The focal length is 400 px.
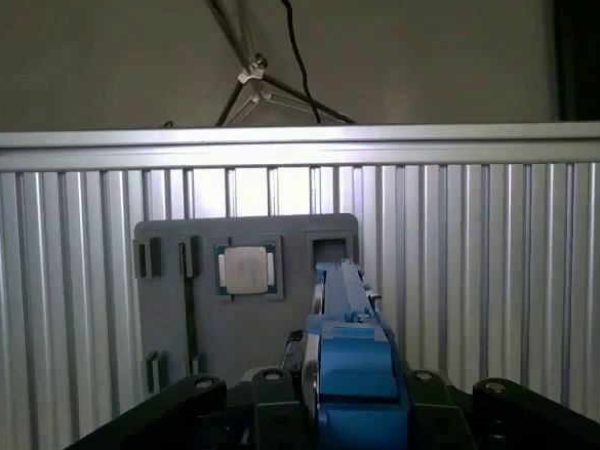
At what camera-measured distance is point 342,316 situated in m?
0.14

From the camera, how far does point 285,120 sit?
1.11 meters

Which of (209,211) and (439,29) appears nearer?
(209,211)

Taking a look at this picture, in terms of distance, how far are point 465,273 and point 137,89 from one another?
1.12 meters

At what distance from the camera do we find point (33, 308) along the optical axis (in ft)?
1.27

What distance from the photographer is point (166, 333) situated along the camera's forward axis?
37.9 cm

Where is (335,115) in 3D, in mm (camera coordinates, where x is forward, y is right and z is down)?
(1104, 99, -303)

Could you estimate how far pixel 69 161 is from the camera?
380 mm

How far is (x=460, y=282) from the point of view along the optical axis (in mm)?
376

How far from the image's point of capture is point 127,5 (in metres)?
1.18

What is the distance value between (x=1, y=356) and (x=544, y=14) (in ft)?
4.78

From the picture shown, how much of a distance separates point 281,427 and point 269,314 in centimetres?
30.0

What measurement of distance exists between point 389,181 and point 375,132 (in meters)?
0.05

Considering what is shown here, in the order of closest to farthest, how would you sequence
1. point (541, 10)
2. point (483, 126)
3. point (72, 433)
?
1. point (483, 126)
2. point (72, 433)
3. point (541, 10)

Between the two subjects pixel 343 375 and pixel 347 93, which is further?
pixel 347 93

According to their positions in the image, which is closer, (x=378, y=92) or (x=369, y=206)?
(x=369, y=206)

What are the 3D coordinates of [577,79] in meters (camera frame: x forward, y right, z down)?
(1.086, 0.774, -0.406)

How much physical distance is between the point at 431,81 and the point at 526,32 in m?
0.32

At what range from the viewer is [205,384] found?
101 millimetres

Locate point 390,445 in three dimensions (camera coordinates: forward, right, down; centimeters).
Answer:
(9.1, 2.1, 5.1)

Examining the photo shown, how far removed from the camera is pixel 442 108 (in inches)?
45.53

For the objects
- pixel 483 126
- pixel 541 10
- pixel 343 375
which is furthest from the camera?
pixel 541 10

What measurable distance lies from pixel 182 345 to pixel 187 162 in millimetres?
172
